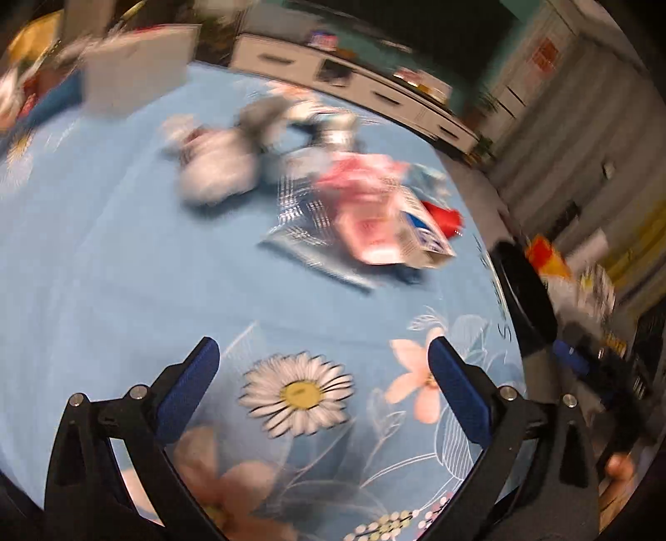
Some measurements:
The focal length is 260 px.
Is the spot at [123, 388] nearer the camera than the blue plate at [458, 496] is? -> I don't see the blue plate anywhere in the frame.
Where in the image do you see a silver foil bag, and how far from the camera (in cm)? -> [300, 225], 20.6 centimetres
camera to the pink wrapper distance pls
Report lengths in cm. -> Estimated at 19.6 centimetres.
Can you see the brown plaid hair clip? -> No
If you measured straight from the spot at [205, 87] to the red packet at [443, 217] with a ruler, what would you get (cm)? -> Roughly 45.0 centimetres.
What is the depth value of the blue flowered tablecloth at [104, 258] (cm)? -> Maybe 14.5 centimetres.
